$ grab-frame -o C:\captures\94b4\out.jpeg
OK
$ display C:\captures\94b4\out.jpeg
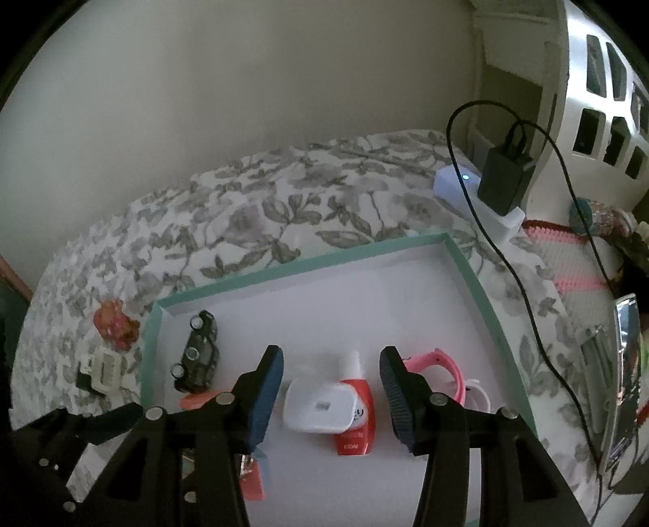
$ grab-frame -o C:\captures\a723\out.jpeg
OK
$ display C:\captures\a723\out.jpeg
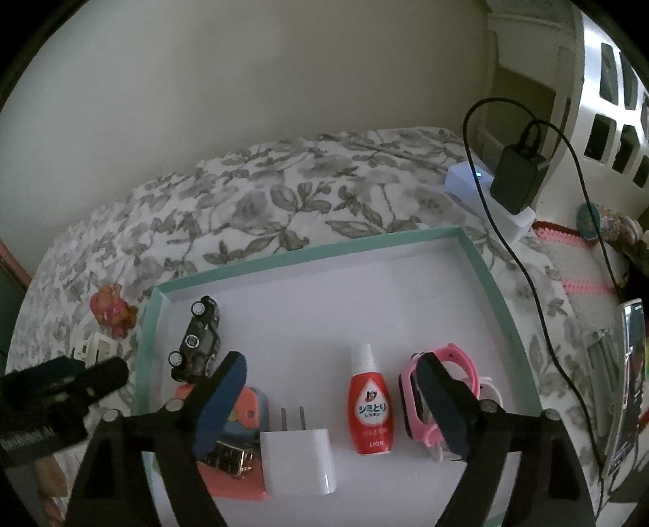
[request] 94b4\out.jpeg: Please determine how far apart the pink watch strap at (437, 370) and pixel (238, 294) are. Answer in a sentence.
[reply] The direct distance between the pink watch strap at (437, 370) and pixel (238, 294) works out to 18.2 cm.
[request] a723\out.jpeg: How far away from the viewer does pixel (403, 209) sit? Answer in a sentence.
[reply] Pixel (403, 209) has a depth from the camera of 25.3 cm.
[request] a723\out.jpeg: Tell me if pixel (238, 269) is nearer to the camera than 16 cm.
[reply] nope
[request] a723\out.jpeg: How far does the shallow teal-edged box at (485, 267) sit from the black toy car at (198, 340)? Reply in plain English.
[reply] Straight-line distance, the black toy car at (198, 340) to the shallow teal-edged box at (485, 267): 22.6 cm.
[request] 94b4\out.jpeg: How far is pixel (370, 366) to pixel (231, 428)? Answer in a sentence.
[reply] Going straight from pixel (370, 366) to pixel (231, 428) covers 12.7 cm.
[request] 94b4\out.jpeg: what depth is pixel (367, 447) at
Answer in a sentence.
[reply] Relative to the camera, pixel (367, 447) sits at a depth of 13.1 cm.
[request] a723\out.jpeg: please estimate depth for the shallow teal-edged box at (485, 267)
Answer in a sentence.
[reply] The shallow teal-edged box at (485, 267) lies at roughly 16.9 cm from the camera.
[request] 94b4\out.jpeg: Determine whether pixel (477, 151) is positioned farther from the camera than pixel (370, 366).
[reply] yep
